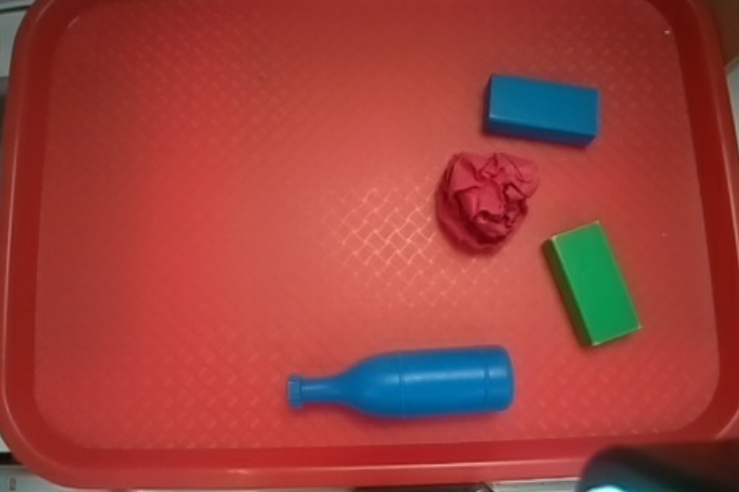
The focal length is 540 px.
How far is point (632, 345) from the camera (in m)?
0.290
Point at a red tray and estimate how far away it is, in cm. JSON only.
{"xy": [375, 458], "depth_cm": 27.3}
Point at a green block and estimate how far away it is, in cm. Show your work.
Position in the image: (593, 284)
Endpoints: (571, 231), (614, 340)
Apparent size = sqrt((614 - 571)^2 + (340 - 231)^2) = 117 px
True size ≈ 6.1 cm
Depth = focal length * true size / apparent size = 540 * 6.1 / 117 = 28.2 cm
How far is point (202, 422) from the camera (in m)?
0.284
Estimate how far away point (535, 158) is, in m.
0.301
